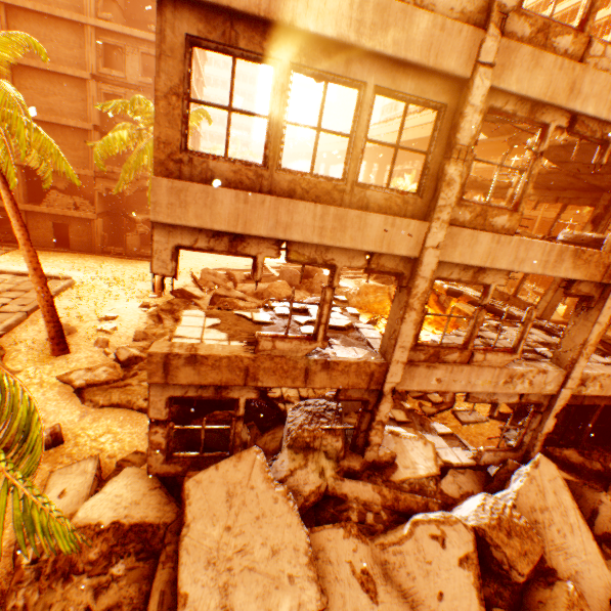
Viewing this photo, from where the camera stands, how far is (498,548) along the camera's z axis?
6487 mm

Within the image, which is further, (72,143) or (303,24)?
(72,143)

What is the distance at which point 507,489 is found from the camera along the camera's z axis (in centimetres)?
813

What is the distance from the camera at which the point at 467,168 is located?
602 centimetres

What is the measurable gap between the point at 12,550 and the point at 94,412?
11.8 ft

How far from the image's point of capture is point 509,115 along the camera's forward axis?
5.86 m

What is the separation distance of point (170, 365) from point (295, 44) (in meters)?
5.67

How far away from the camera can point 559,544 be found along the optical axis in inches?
281

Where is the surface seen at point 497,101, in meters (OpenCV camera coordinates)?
(3.34, -3.54, 5.69)

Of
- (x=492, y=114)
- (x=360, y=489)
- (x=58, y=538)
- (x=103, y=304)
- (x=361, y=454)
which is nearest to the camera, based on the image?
(x=58, y=538)

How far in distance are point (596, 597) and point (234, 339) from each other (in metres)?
8.92

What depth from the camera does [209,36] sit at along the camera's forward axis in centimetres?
454

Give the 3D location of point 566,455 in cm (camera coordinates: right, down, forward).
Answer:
(740, 427, 947)

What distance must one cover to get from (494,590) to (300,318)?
669 centimetres

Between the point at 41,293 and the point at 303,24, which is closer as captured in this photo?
the point at 303,24

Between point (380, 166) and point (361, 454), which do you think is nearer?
point (361, 454)

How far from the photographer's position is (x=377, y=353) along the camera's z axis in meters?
7.46

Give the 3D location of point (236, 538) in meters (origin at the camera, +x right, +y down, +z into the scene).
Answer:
(-1.14, 3.85, 5.45)

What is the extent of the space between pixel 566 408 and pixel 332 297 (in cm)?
994

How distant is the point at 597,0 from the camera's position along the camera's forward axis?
5.45 m

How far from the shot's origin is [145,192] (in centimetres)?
3387

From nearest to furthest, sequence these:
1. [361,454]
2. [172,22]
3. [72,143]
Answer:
[172,22] < [361,454] < [72,143]

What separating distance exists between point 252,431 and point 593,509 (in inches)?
337
